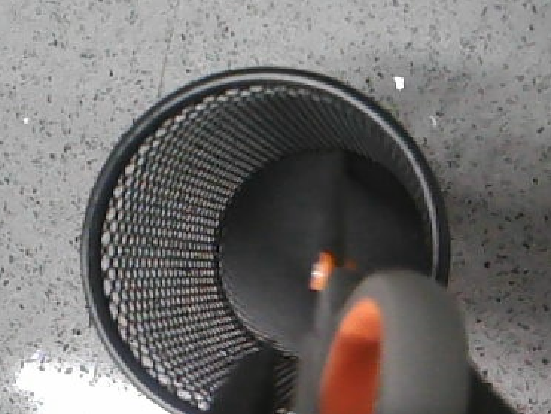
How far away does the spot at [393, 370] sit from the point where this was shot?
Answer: 8.7cm
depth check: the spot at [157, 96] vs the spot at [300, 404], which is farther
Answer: The spot at [157, 96]
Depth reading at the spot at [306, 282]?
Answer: 25.8cm
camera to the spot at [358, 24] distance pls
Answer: 27.5cm
